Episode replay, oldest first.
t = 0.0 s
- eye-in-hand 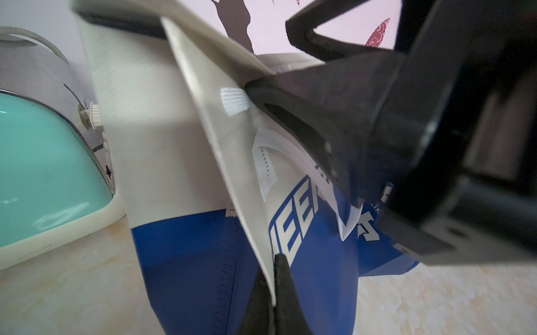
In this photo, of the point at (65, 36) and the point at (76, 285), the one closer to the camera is the point at (76, 285).
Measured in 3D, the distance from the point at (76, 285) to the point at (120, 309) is 0.060 meters.
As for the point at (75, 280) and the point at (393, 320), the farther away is the point at (393, 320).
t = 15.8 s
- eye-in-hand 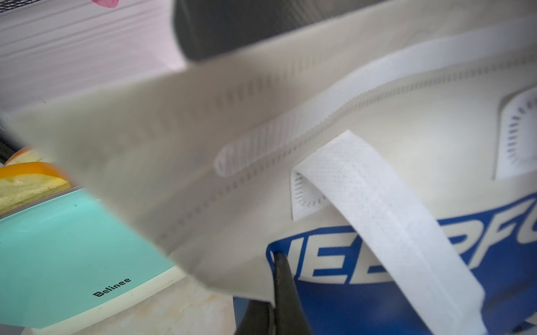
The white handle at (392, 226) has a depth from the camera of 0.072 meters.
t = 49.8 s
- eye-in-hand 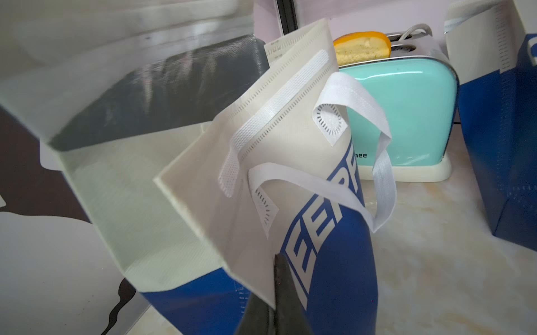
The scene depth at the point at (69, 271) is 0.257 meters.
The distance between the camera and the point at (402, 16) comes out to 0.375 meters.
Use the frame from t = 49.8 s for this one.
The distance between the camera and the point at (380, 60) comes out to 0.244 meters.
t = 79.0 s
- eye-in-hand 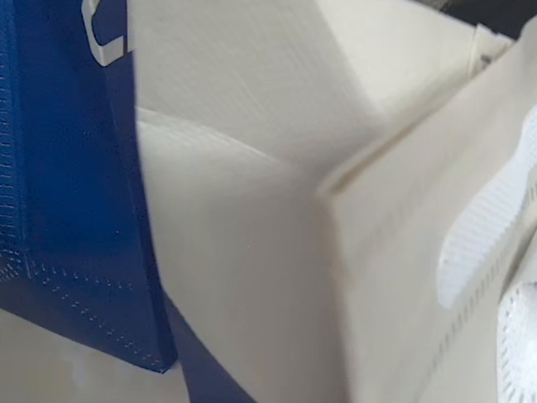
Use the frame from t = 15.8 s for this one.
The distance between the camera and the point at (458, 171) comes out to 0.070 meters.
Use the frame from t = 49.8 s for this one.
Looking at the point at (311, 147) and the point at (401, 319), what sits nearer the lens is the point at (311, 147).
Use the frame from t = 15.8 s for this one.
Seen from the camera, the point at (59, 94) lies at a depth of 0.330 meters.
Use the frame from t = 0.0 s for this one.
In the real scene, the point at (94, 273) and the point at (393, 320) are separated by 0.397 meters, point to point.
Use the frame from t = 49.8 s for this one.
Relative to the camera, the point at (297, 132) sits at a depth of 0.117 meters.
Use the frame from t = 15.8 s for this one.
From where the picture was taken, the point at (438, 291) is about 0.078 meters away.
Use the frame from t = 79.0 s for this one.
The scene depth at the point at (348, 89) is 0.069 meters.
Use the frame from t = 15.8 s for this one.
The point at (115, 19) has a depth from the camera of 0.281 meters.
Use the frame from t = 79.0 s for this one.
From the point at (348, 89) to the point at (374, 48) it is 0.006 meters.
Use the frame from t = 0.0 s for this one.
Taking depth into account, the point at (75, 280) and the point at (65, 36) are 0.336 meters apart.
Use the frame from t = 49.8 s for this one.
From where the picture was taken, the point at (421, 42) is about 0.272 meters away.
